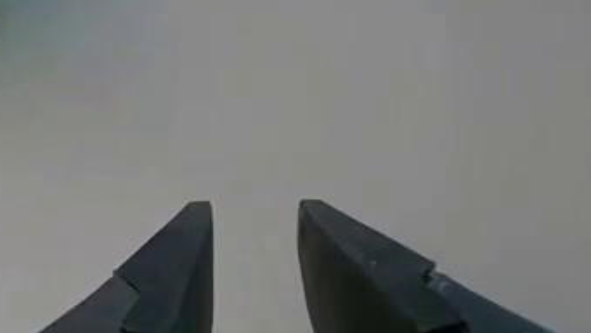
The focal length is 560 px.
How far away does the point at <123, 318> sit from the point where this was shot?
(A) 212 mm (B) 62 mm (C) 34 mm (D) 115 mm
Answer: B
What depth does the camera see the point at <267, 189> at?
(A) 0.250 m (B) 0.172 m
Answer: A
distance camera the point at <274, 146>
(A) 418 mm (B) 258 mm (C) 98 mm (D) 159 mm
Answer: B
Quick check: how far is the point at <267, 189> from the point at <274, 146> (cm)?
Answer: 2.1 cm
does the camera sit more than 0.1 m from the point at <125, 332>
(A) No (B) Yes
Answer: A
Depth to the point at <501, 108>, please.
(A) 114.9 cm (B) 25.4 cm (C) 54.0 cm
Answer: B
